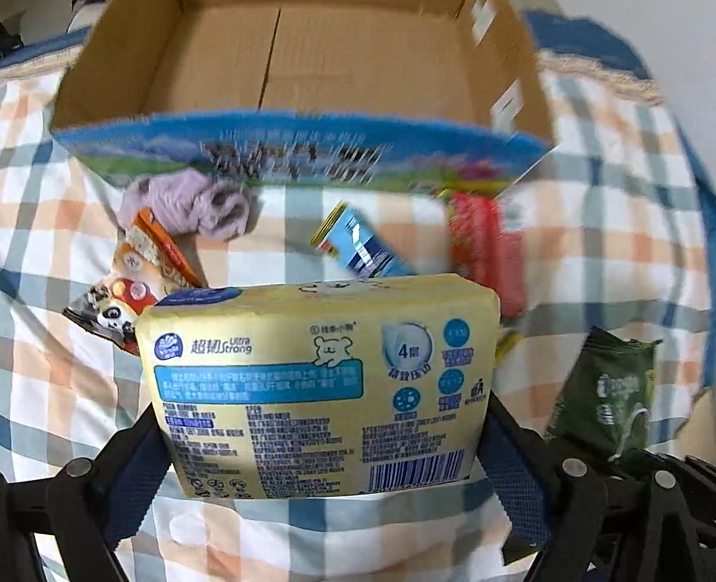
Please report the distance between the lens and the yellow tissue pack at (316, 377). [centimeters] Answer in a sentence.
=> The estimated depth of the yellow tissue pack at (316, 377) from the camera is 8.5 centimeters.
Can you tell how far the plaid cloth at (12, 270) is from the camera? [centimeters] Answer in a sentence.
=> Measured from the camera, the plaid cloth at (12, 270) is 22.9 centimeters away.
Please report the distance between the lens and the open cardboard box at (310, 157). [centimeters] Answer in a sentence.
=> The camera sees the open cardboard box at (310, 157) at a depth of 23.7 centimeters.
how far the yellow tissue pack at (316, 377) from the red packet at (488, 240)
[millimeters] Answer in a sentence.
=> The Euclidean distance from the yellow tissue pack at (316, 377) to the red packet at (488, 240) measures 219 millimeters.
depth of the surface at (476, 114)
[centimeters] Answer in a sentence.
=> Along the camera's viewing axis, the surface at (476, 114) is 30.6 centimeters out.
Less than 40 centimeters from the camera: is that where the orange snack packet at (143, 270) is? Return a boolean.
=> true
